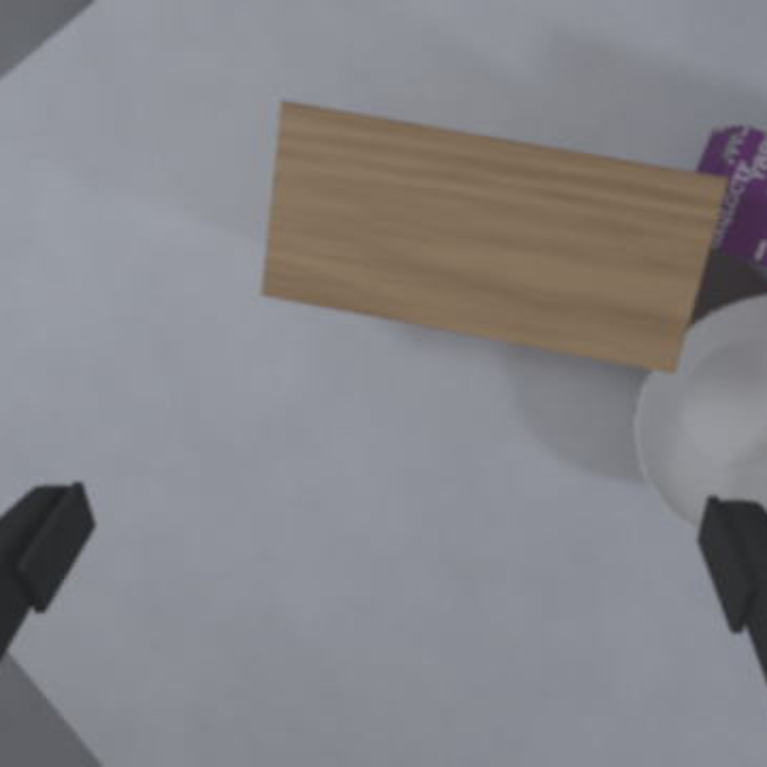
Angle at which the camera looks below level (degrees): 71 deg
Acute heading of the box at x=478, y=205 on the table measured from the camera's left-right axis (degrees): 9 deg
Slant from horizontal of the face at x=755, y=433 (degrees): 0 deg
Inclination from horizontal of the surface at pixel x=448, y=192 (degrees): 0 deg
